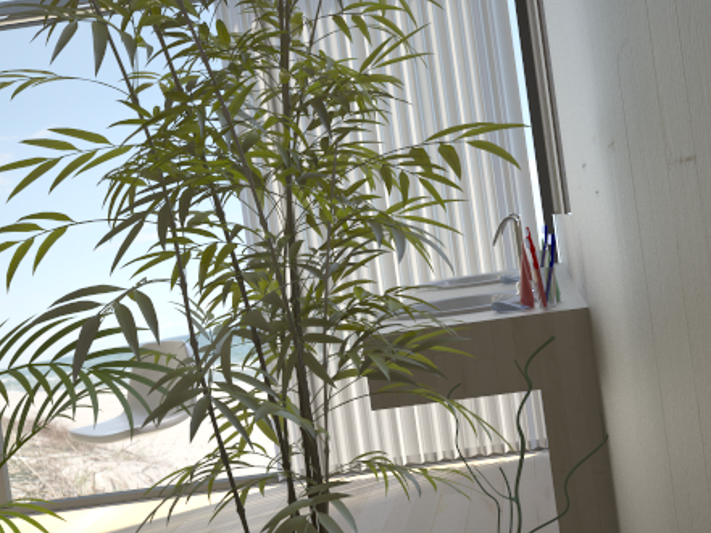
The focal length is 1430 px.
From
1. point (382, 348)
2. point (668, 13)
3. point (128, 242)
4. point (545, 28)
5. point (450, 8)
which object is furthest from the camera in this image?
point (450, 8)

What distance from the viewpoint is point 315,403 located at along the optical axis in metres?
5.87

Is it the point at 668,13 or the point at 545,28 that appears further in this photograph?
the point at 545,28

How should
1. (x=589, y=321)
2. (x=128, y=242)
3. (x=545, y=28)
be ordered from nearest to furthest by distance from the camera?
1. (x=128, y=242)
2. (x=589, y=321)
3. (x=545, y=28)

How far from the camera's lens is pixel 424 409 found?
230 inches

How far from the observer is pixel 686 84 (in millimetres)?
905

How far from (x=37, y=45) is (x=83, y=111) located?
87 centimetres

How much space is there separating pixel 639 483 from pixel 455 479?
349 cm

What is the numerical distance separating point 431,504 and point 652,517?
10.8 feet

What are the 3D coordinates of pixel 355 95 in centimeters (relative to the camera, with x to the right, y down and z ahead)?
(0, -27, 228)

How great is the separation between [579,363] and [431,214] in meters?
2.57

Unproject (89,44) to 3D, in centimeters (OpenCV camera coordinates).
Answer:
(-297, -250, 1623)

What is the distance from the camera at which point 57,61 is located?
16177mm

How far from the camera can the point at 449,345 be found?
3.31 meters

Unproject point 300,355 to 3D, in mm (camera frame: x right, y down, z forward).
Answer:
(-85, 140, 2271)

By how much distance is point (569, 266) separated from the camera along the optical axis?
175 inches

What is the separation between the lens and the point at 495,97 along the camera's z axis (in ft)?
18.9

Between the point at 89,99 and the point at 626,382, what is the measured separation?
1469cm

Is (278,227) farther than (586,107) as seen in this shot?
Yes

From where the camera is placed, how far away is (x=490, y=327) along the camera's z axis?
330 cm

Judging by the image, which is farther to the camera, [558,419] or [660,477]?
[558,419]

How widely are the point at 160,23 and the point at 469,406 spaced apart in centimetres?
392

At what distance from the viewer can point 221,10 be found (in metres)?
5.88
